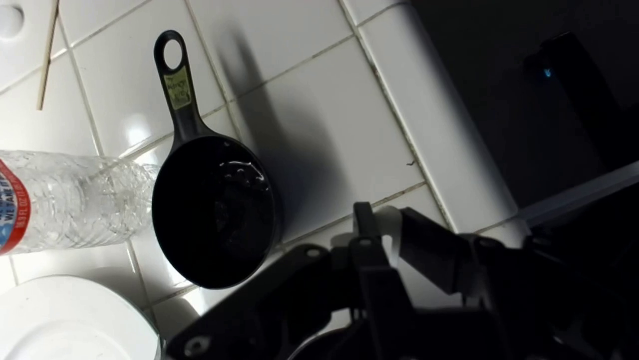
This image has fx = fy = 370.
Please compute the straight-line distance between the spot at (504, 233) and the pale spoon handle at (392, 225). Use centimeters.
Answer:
They're about 10.4 centimeters apart.
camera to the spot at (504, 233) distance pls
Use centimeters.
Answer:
Close to 21.5 centimeters.
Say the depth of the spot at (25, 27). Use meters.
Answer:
About 0.325 meters.
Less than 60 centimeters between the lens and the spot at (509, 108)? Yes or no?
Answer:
no
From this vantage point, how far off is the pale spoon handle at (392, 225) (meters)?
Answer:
The camera is 0.149 meters from the pale spoon handle at (392, 225).
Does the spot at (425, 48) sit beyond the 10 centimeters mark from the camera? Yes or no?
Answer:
yes
